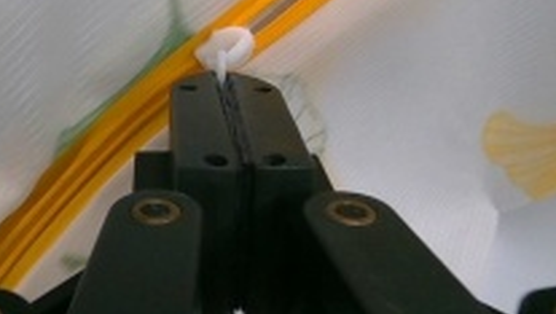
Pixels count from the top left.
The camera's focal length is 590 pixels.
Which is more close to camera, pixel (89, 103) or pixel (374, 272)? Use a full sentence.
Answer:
In this photo, of pixel (89, 103) and pixel (374, 272), the one closer to the camera is pixel (374, 272).
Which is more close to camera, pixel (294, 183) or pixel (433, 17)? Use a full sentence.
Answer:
In this photo, of pixel (294, 183) and pixel (433, 17), the one closer to the camera is pixel (294, 183).
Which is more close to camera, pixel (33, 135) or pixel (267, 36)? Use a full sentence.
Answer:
In this photo, of pixel (33, 135) and pixel (267, 36), the one closer to the camera is pixel (33, 135).
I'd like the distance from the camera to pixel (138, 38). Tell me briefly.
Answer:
From the lens, pixel (138, 38) is about 122 millimeters away.
